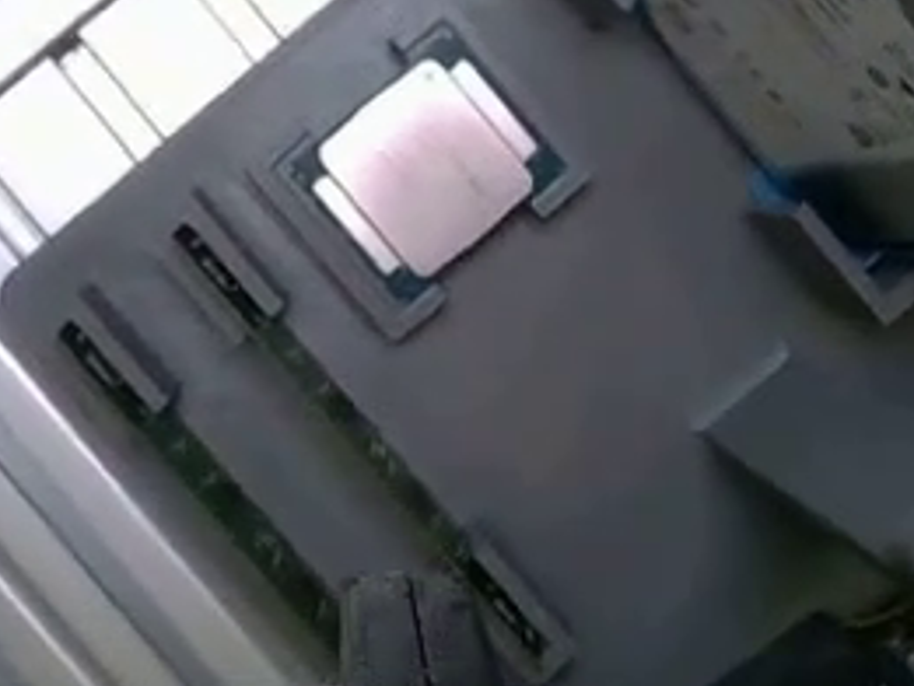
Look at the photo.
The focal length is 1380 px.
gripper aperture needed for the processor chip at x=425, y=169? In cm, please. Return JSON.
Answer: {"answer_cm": 5.0}
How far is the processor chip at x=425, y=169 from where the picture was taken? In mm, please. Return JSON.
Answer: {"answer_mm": 335}
